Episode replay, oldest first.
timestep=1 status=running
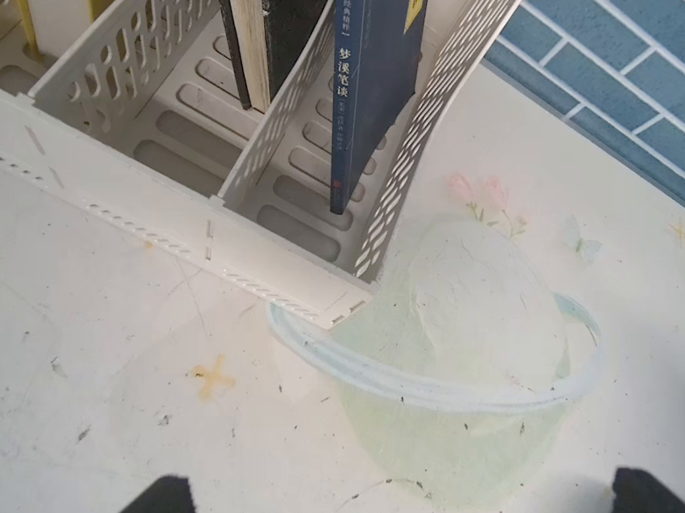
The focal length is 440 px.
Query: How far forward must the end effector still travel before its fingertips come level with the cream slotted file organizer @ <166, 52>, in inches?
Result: Approximately 9.1 inches
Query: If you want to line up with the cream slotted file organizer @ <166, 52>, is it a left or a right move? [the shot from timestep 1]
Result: Left
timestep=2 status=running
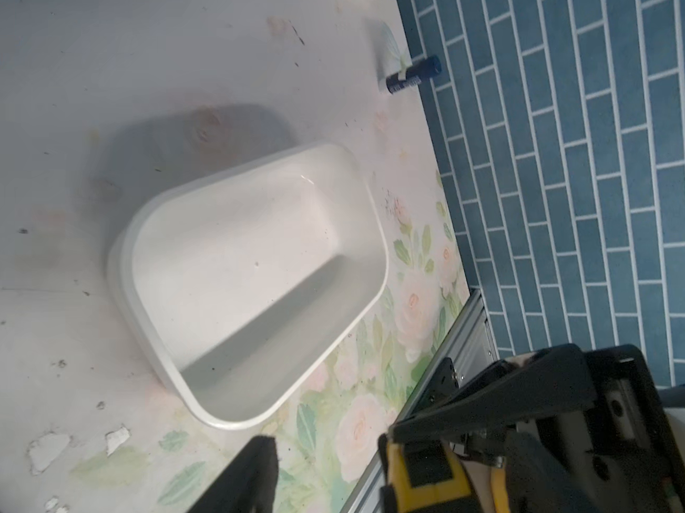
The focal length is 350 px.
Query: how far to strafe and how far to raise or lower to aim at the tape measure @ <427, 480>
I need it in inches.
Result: Right 0.6 inches and down 2.0 inches
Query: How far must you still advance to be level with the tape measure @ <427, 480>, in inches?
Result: Approximately 0.8 inches
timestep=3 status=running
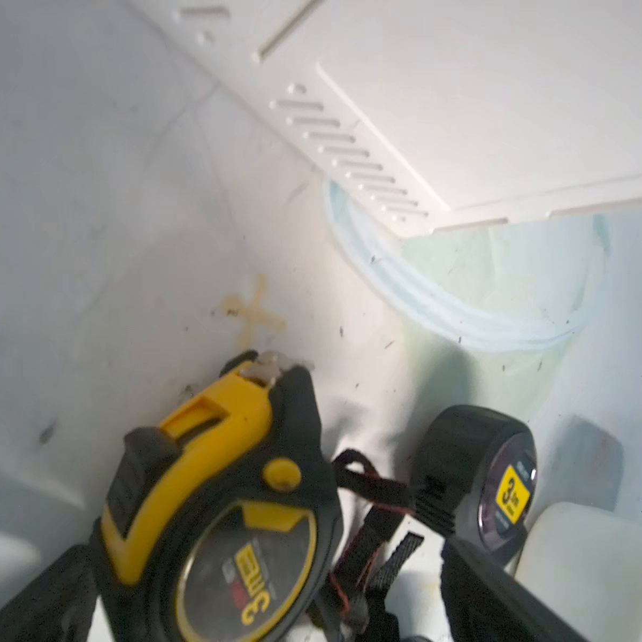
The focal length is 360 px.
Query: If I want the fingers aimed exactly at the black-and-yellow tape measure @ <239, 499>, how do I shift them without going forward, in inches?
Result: Left 0.2 inches and up 1.1 inches
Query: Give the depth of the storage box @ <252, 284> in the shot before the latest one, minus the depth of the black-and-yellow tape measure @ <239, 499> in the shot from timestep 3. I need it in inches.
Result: 10.0 inches
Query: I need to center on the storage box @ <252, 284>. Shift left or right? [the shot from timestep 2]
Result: Left
